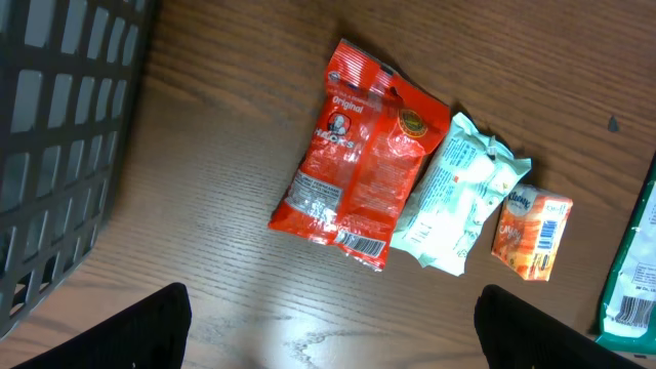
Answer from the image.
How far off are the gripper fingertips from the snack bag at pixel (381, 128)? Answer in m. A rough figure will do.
0.19 meters

